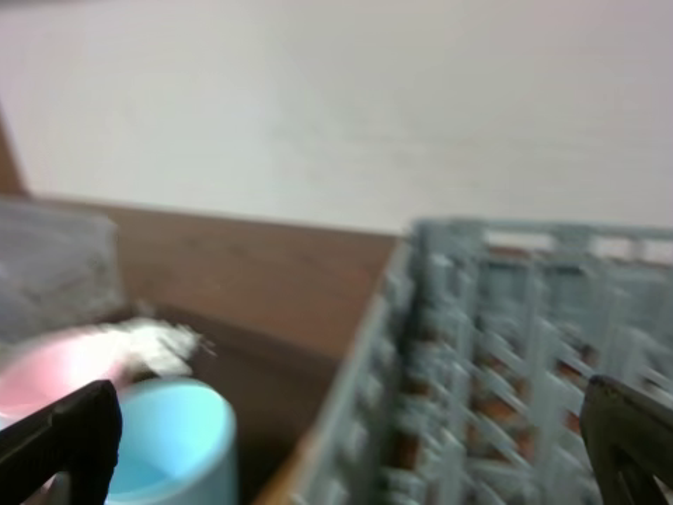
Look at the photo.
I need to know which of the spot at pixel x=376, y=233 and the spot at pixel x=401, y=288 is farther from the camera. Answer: Probably the spot at pixel x=376, y=233.
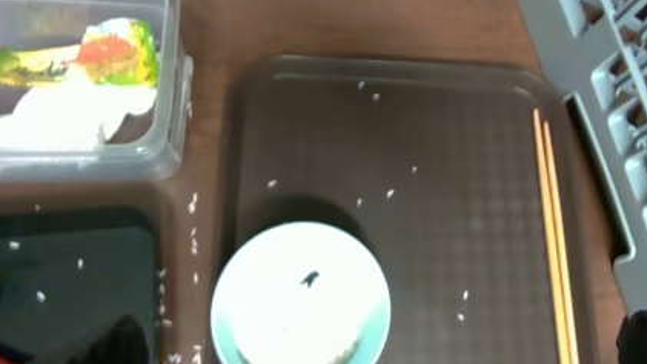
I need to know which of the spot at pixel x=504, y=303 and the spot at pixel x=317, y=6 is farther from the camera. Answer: Probably the spot at pixel x=317, y=6.
